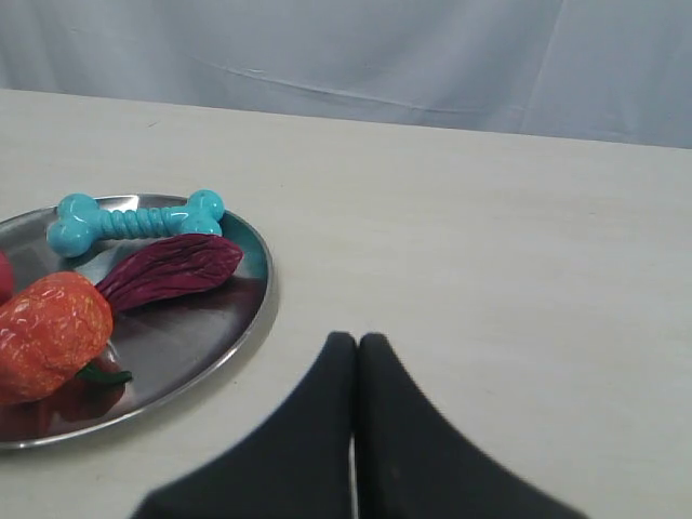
Question: The table at (x=519, y=249) and the spot at pixel (x=28, y=321): which is further from the camera?
Answer: The table at (x=519, y=249).

Question: Ranking the spot at pixel (x=640, y=190) and the spot at pixel (x=149, y=333) by distance from the camera, which comes out farther?
Answer: The spot at pixel (x=640, y=190).

Question: Is the spot at pixel (x=338, y=386) less than 0.04 metres from the camera? Yes or no?
Answer: No.

Question: Tell me the distance between the camera and the spot at pixel (x=414, y=191).
Answer: 0.543 metres.

Question: Assess if the spot at pixel (x=399, y=311) is at a larger distance from the camera than the spot at pixel (x=248, y=133). Yes or no?
Answer: No.

